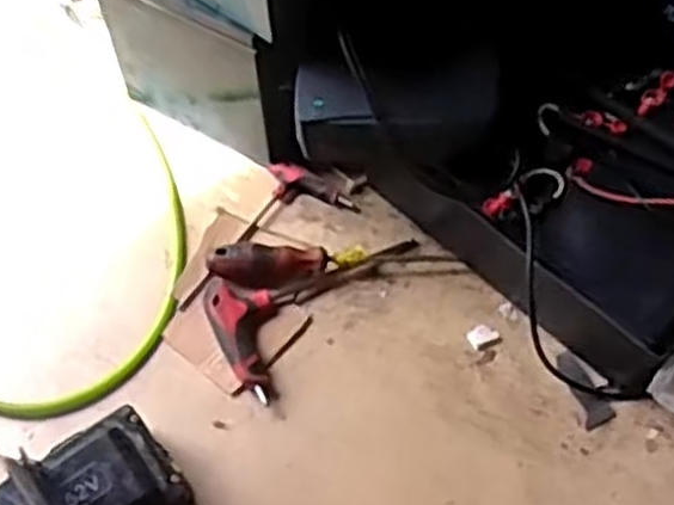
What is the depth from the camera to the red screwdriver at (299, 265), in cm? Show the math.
Edges: (208, 252), (408, 251)
Actual span across the line of sight ~ 17.8 cm
Apparent span = sqrt((408 - 208)**2 + (252 - 251)**2) = 200 px
Focal length ~ 940 px
Distance = focal length * actual span / apparent span = 940 * 17.8 / 200 = 83.7 cm
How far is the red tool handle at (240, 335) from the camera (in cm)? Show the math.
Edges: (265, 290), (259, 401)
Actual span across the line of sight ~ 9.6 cm
Apparent span = sqrt((265 - 259)**2 + (401 - 290)**2) = 111 px
Distance = focal length * actual span / apparent span = 940 * 9.6 / 111 = 81.3 cm
